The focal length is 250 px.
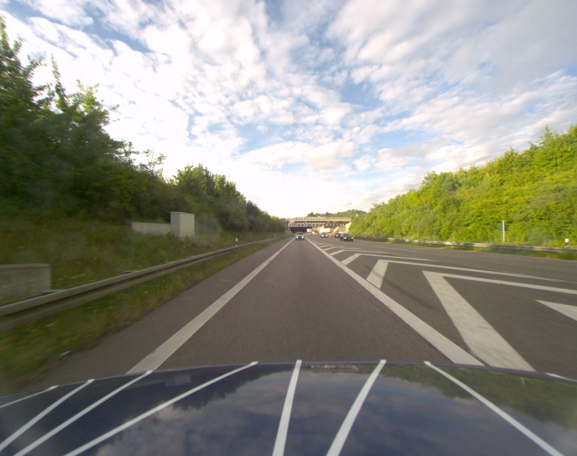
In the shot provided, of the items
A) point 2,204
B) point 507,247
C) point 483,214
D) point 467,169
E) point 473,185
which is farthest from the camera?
point 467,169

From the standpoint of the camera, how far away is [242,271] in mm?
11155

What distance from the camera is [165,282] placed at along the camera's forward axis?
25.1 feet

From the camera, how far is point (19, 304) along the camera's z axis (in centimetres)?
506

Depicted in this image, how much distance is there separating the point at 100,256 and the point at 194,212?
44.6 ft

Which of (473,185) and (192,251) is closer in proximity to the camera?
(192,251)

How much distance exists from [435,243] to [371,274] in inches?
997

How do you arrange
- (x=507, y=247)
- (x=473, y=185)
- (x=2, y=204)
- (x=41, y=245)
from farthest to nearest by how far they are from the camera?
(x=473, y=185) → (x=507, y=247) → (x=2, y=204) → (x=41, y=245)

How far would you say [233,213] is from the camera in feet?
116

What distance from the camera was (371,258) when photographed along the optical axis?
15.0 metres

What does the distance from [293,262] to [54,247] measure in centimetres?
978

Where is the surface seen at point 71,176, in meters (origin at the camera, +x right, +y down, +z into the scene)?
(-8.98, -2.11, 10.84)

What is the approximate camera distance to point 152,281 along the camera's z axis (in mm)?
6366

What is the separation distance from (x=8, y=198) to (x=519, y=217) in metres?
36.9

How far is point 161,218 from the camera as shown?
19659mm

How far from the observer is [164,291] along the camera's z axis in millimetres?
7150

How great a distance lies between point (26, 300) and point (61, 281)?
1.44 metres

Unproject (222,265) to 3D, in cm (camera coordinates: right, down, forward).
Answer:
(-344, 197, 1321)

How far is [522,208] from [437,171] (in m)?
38.2

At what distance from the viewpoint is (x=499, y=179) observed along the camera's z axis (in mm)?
40168

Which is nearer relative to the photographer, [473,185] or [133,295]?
[133,295]

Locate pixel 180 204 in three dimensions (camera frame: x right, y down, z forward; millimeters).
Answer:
(-8962, -1943, 21425)

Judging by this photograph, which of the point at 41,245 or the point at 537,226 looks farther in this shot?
the point at 537,226
